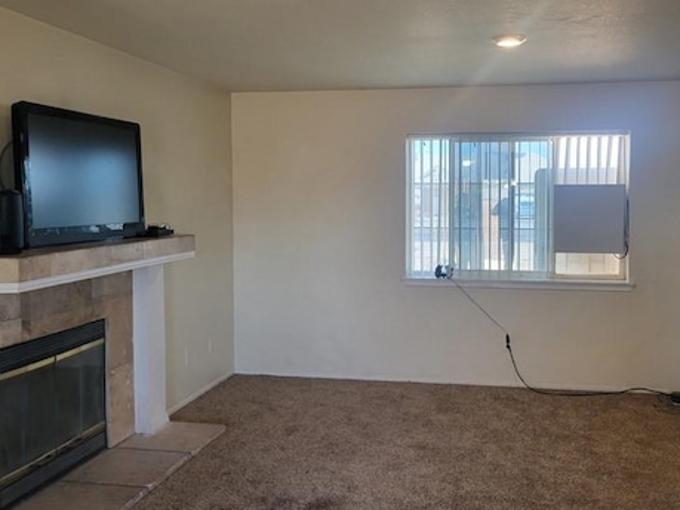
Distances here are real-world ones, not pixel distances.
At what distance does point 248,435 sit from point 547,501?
71.6 inches

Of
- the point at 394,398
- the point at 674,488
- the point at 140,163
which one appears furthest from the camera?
the point at 394,398

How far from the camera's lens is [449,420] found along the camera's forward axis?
388 cm

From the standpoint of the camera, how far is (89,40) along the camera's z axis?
3.22 metres

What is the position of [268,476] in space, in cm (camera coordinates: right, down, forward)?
(-37, 116, 318)

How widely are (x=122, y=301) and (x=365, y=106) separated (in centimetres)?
232

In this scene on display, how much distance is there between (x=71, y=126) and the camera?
9.63ft

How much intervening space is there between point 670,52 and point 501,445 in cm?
251

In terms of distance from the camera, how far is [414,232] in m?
4.66

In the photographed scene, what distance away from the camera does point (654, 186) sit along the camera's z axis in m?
4.11

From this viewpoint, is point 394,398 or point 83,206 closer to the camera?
point 83,206

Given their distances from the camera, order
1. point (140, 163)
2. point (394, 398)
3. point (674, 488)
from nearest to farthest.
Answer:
1. point (674, 488)
2. point (140, 163)
3. point (394, 398)

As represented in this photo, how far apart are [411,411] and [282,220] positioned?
1864 millimetres

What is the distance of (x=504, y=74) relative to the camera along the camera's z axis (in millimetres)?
3924

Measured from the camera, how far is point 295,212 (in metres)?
4.84

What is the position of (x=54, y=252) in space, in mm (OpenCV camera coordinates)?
(-1221, -14, 2613)

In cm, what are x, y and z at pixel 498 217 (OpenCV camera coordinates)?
(124, -29, 444)

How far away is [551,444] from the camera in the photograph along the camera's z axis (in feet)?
11.3

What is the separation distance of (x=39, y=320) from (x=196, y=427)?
1278mm

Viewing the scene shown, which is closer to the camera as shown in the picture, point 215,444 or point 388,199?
point 215,444

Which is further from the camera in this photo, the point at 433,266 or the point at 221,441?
the point at 433,266

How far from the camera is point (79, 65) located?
3.17m

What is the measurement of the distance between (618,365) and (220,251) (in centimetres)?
322
